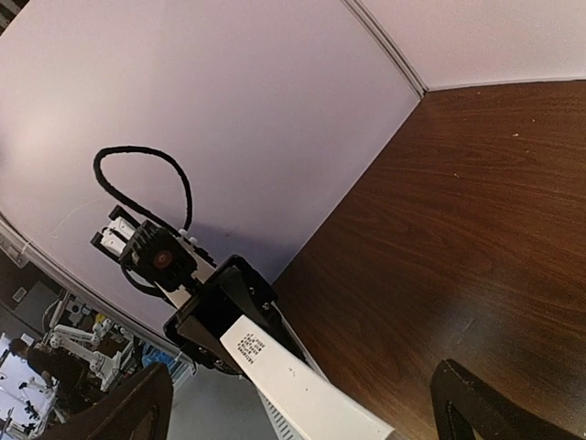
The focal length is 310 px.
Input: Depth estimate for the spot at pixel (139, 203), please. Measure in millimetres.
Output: roughly 633 mm
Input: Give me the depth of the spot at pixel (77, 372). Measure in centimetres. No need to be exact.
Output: roughly 242 cm
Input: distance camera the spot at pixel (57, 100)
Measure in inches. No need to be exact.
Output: roughly 20 in
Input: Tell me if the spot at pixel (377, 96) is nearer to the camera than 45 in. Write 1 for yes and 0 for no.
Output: 1
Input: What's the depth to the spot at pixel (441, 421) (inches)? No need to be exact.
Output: roughly 3 in
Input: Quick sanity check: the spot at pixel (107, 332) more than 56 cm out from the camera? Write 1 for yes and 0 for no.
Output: 1
